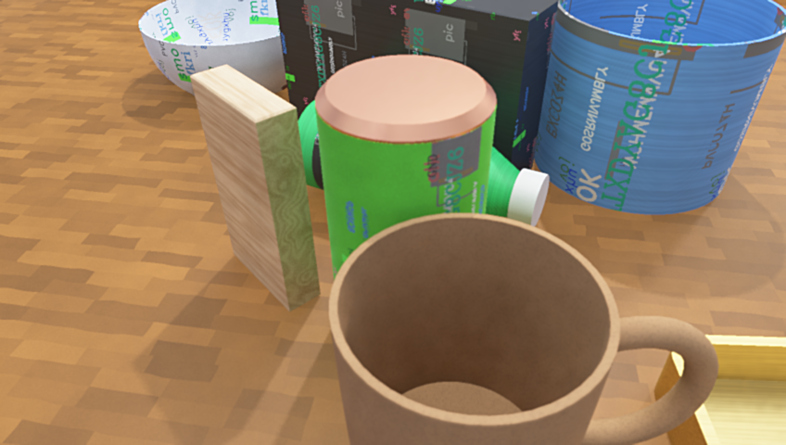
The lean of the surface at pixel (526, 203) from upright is 24 degrees.
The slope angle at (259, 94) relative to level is 0 degrees.
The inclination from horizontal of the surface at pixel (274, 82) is 58 degrees.
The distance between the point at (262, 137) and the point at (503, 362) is 13.1 cm.
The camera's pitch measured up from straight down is 52 degrees.
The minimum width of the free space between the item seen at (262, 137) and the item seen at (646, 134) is 17.1 cm.
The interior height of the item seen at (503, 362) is 8.6 cm.
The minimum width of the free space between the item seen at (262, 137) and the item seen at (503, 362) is 7.0 cm.
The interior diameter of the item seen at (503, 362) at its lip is 7.6 cm.
